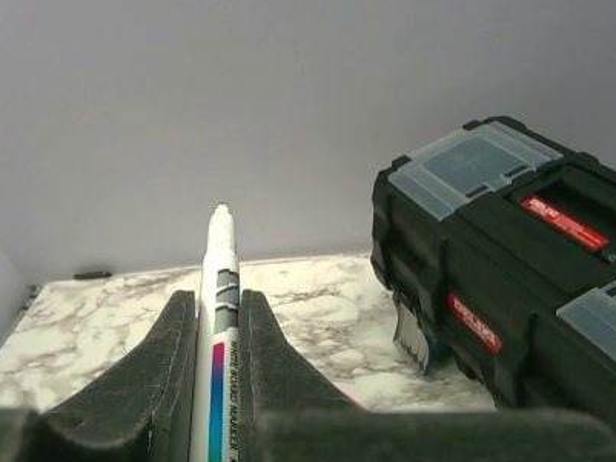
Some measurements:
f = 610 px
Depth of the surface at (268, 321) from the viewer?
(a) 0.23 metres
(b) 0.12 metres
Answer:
b
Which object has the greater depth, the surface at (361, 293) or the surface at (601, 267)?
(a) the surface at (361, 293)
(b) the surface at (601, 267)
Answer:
a
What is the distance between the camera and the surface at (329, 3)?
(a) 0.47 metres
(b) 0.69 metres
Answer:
b
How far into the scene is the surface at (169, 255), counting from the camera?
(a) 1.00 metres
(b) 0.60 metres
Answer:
a
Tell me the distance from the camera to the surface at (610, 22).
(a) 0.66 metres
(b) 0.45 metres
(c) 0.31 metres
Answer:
a
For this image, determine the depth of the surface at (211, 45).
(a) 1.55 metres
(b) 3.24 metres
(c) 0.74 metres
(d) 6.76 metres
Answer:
c
